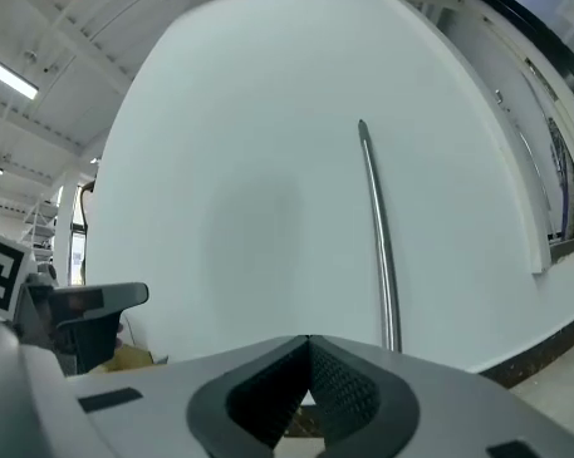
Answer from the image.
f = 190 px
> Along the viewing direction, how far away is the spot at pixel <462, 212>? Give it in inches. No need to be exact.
Roughly 13 inches.
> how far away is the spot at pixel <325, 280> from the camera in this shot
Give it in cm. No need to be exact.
That's 39 centimeters.
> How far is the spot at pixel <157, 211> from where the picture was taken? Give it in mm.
Around 512 millimeters.
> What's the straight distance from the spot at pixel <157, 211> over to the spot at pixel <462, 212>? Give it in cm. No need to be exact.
80 centimeters
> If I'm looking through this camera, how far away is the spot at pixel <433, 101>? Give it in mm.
The camera is 376 millimeters from the spot at pixel <433, 101>.
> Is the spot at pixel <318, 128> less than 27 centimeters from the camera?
No
